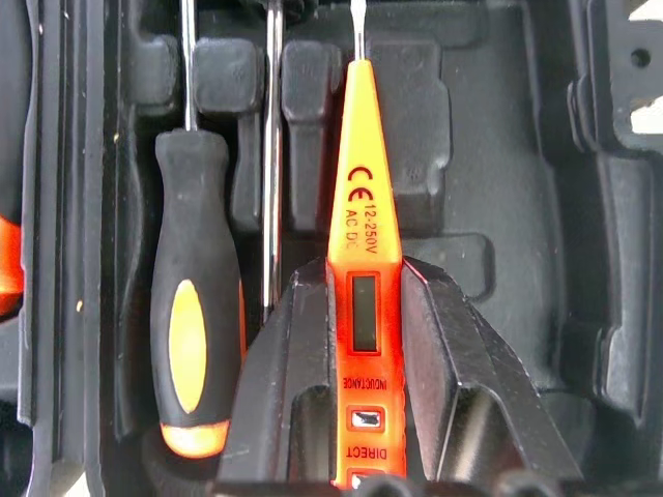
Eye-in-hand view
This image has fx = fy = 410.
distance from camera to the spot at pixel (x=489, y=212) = 12 centimetres
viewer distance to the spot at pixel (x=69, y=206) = 10 centimetres
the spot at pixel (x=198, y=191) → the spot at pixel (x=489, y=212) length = 8 centimetres
